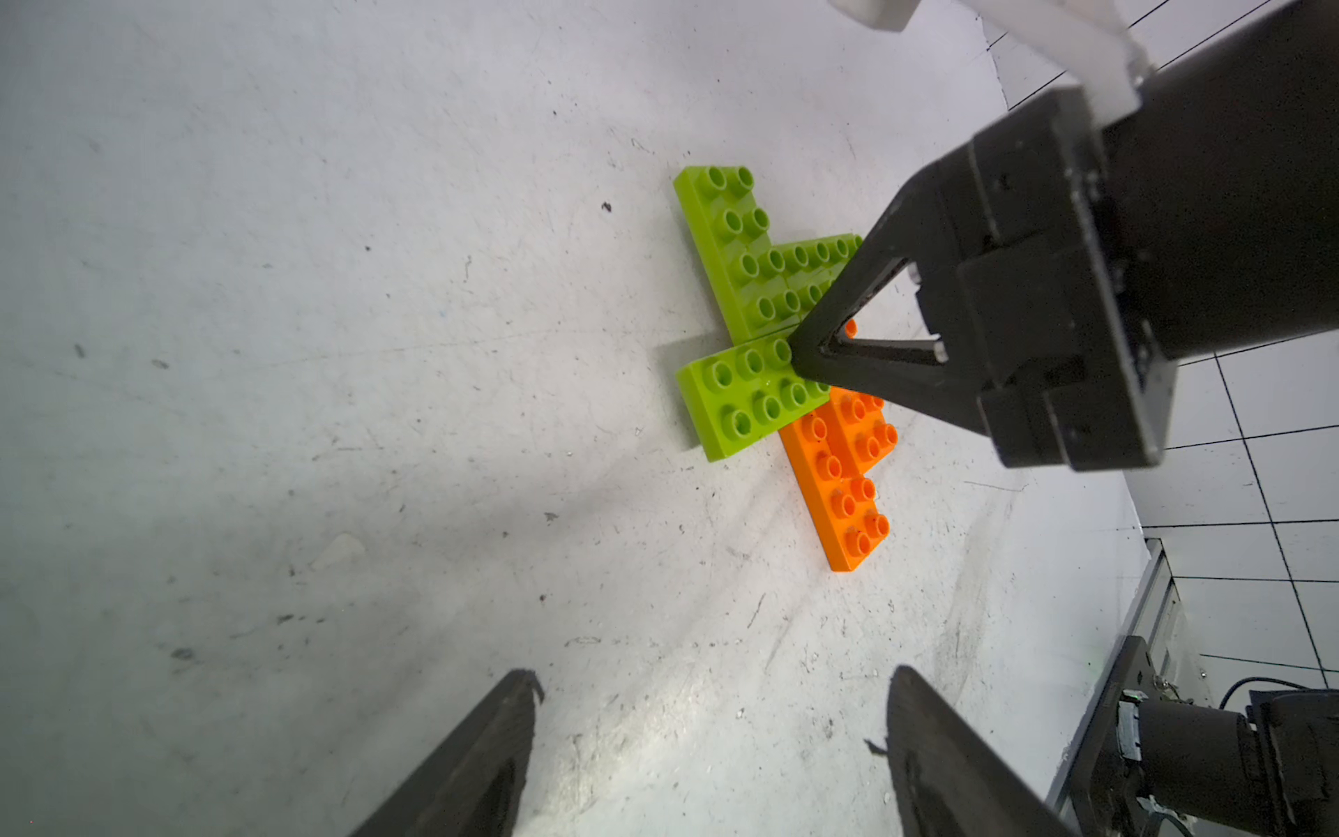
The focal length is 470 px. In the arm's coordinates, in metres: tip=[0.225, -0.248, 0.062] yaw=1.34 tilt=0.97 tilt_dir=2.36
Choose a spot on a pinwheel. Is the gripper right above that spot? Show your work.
Pinwheel: pixel (845, 478)
Spot straight below the gripper: (588, 657)
Offset right in the image ≈ 0.105 m
Offset up in the image ≈ 0.056 m
Image right, in the arm's axes = (cos(yaw), sin(yaw)) = (cos(1.34), sin(1.34)) = (0.229, 0.973)
Image up, in the arm's axes = (-sin(yaw), cos(yaw)) = (-0.973, 0.229)
Move = offset right × image right + offset up × image up = 0.105 × (0.229, 0.973) + 0.056 × (-0.973, 0.229) = (-0.030, 0.115) m
Goal = tip + move = (0.225, -0.248) + (-0.030, 0.115) = (0.195, -0.133) m
Distance to move = √((-0.030)² + 0.115²) = 0.119 m
Lined up (within 0.02 m)? 0.119 ≥ 0.02, so no
